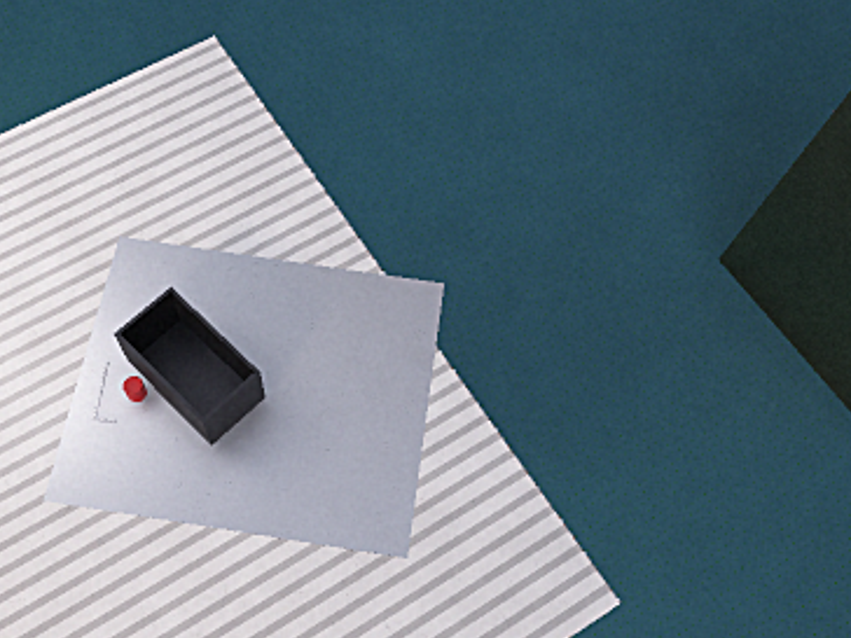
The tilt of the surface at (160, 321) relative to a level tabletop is 88°.
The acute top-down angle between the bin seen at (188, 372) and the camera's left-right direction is 43°.
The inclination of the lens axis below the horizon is 63°.
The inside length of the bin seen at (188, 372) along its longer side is 0.143m.
